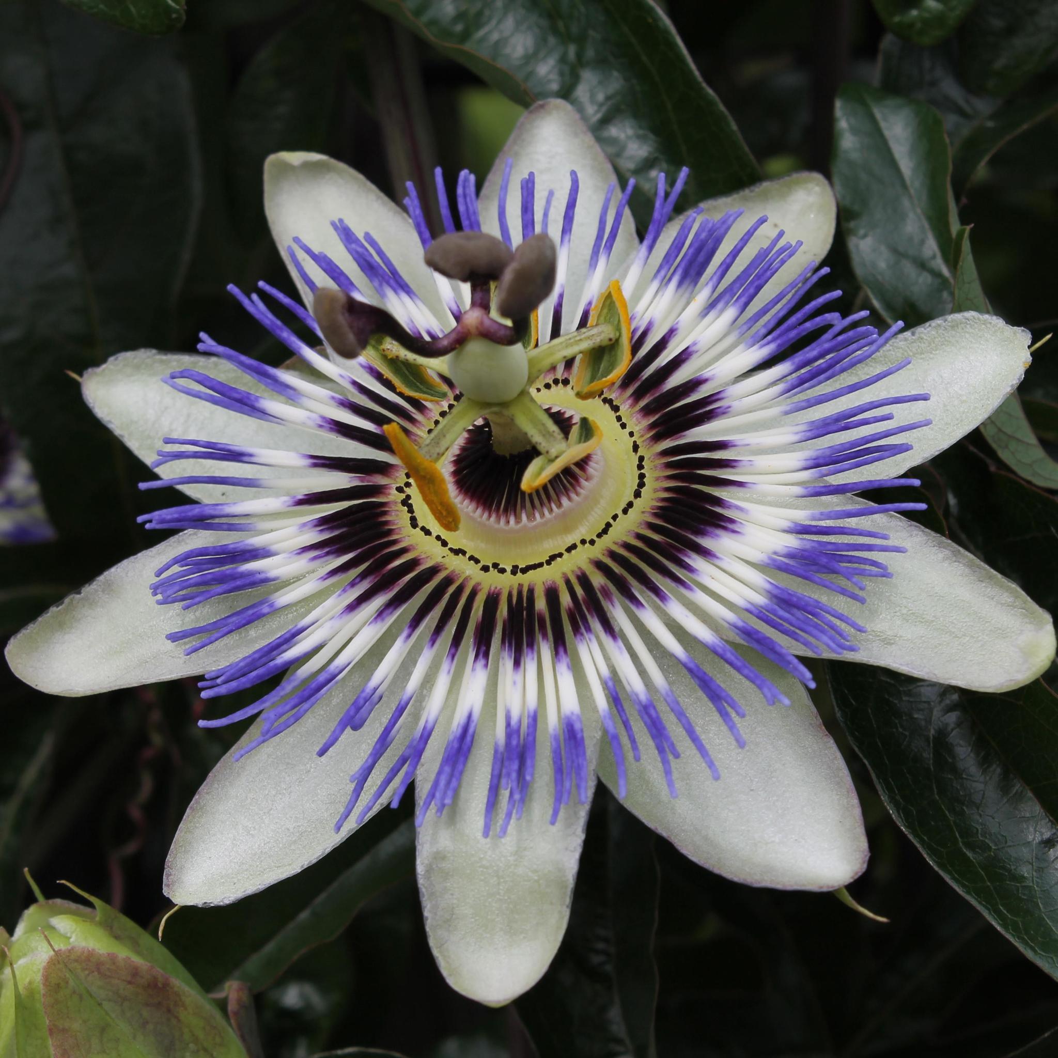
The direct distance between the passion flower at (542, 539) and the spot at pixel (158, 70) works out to seventy-four millimetres.
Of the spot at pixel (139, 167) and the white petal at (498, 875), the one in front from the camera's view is the white petal at (498, 875).
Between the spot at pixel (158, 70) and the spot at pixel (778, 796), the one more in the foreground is the spot at pixel (778, 796).
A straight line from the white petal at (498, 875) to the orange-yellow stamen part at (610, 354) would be forty-four millimetres long.
